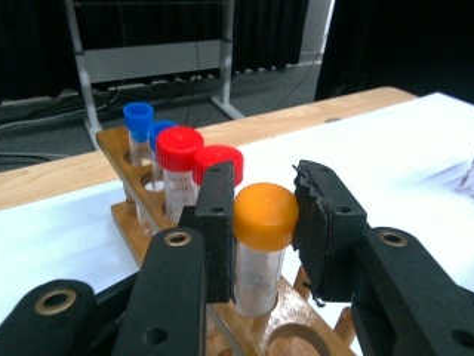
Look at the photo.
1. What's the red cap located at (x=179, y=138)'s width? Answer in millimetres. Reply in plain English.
Looks like 17mm.
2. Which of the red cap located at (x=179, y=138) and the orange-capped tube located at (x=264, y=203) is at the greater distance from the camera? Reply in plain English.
The red cap, by depth.
